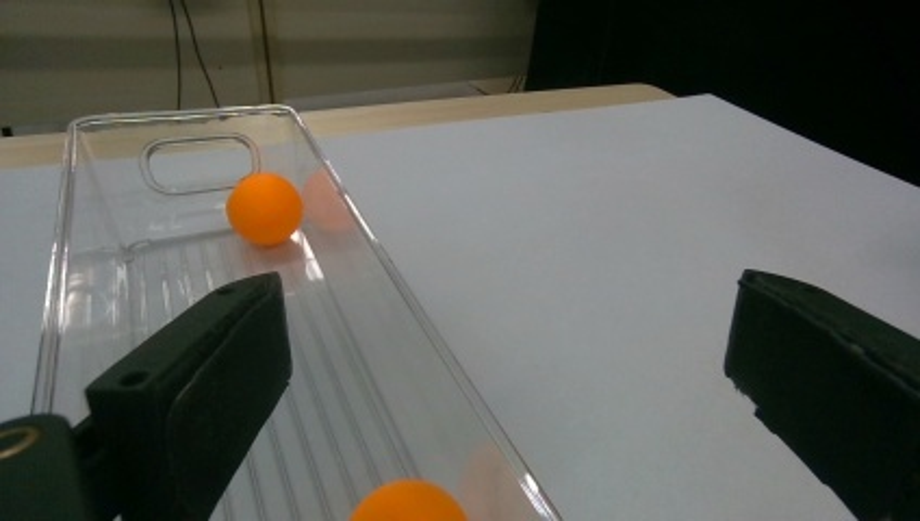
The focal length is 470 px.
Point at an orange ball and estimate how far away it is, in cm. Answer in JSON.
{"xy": [263, 202], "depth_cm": 25.1}
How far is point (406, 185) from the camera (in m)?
0.349
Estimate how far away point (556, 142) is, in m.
0.445
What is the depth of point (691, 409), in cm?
22.8
